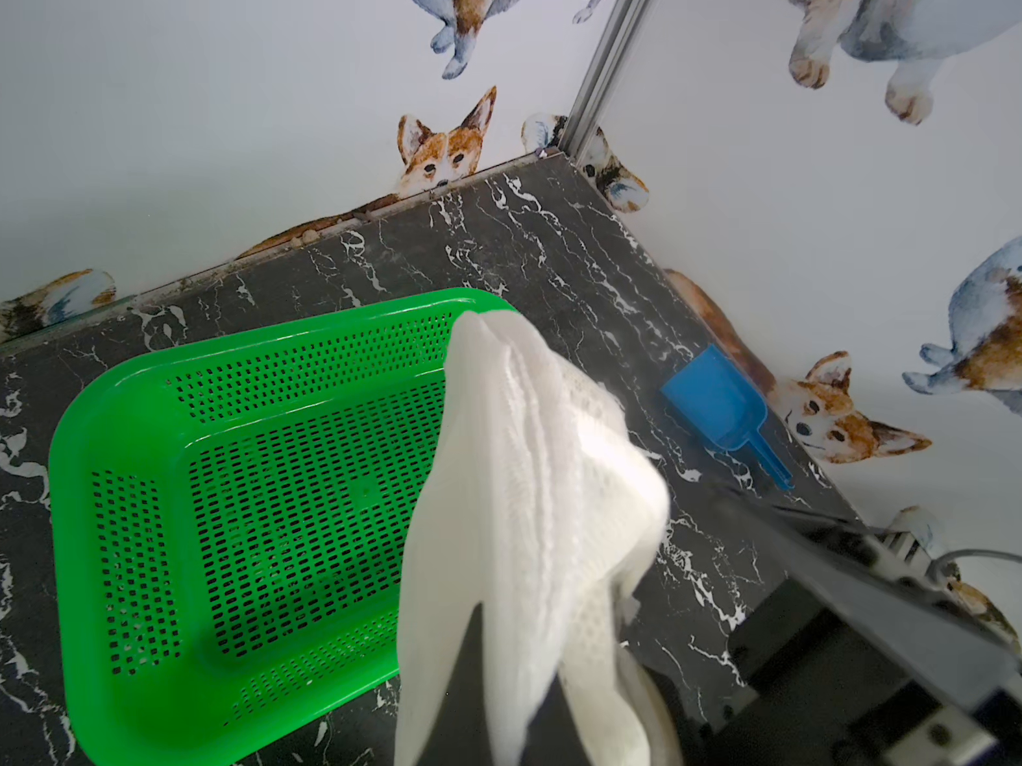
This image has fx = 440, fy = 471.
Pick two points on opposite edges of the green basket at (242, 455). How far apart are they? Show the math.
Physical size ≈ 26.5 cm
Edges: (251, 331), (331, 709)
Size in the image = √((331 − 251)² + (709 − 331)²) = 386 px
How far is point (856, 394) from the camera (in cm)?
57.7
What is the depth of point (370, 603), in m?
0.39
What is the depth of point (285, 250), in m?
0.52
